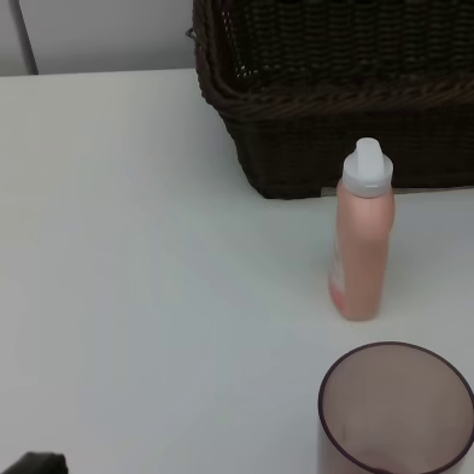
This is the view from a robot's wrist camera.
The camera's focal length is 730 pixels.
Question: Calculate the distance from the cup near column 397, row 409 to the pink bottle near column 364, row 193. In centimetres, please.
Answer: The distance is about 12.1cm.

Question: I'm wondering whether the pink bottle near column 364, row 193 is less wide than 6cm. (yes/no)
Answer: yes

